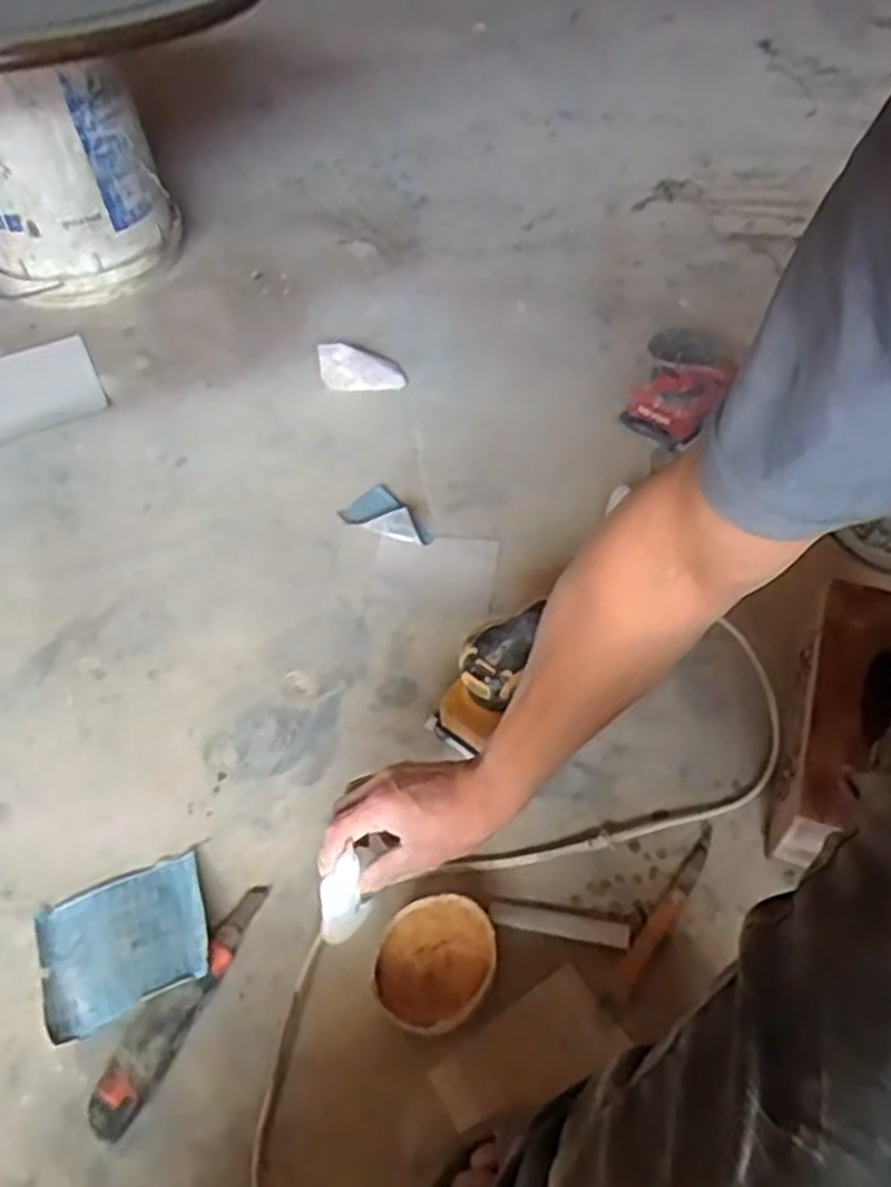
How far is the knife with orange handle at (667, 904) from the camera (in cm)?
68.2
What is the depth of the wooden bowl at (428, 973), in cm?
64.9
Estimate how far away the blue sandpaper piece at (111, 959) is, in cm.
68.7
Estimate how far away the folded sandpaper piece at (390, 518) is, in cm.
99.1
